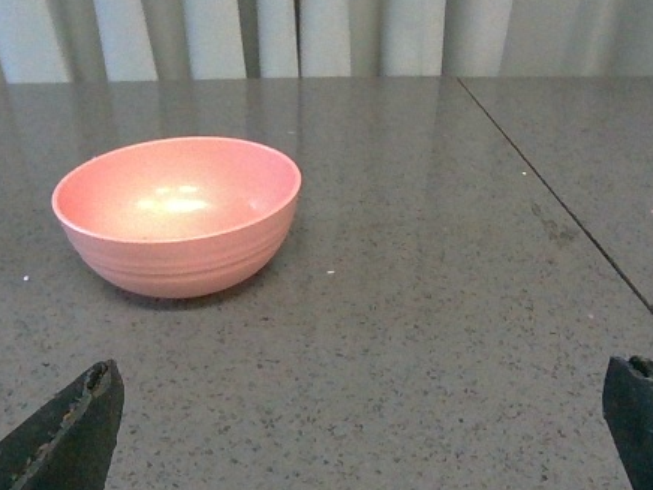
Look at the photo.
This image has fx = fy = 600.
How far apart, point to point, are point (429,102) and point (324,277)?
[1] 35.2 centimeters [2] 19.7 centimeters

[1] 35.2 centimeters

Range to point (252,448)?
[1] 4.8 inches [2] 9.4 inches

[2] 9.4 inches

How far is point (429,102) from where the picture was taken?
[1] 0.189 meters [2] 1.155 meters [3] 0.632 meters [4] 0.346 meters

[3] 0.632 meters

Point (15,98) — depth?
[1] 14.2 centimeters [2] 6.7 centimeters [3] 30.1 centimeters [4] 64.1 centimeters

[4] 64.1 centimeters

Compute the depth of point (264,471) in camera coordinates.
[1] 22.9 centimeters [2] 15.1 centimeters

[1] 22.9 centimeters

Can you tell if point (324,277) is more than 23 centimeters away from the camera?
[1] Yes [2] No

[1] Yes

